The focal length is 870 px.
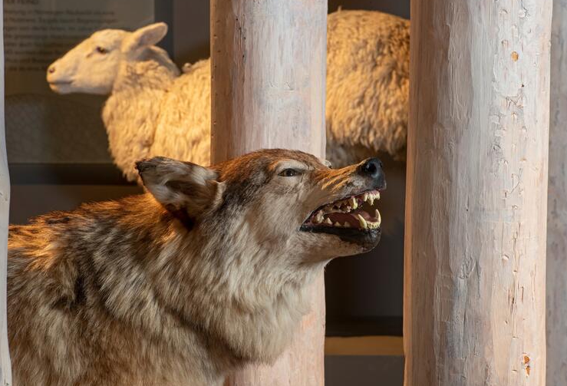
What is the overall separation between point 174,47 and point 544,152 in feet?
8.55

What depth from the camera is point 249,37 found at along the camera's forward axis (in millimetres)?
3208

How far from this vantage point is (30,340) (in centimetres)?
256

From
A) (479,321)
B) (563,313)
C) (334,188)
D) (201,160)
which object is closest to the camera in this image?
(334,188)

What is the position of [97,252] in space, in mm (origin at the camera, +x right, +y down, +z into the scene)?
(-579, 187, 2702)

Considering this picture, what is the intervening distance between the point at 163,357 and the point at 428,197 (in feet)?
3.67

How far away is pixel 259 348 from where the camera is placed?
2.72 m

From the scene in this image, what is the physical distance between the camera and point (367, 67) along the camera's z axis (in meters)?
4.59

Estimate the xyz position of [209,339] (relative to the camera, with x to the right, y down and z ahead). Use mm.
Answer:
(-232, 457, 2701)

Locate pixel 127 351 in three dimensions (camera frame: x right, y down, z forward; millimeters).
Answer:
(-468, 475, 2604)

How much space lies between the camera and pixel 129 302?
2.63 m

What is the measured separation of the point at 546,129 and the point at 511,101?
213 millimetres

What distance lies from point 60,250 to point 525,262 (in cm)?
158

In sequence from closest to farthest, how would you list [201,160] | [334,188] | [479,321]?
[334,188] < [479,321] < [201,160]

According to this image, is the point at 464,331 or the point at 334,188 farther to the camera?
the point at 464,331

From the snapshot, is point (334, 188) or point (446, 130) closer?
point (334, 188)

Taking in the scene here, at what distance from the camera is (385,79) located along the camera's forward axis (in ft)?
15.0

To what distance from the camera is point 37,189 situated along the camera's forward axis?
501 centimetres

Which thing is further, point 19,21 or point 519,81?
point 19,21

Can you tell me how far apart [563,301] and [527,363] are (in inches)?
32.7

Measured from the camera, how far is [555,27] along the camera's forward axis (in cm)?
372

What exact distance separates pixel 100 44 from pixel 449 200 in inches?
102

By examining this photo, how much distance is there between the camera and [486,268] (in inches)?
119
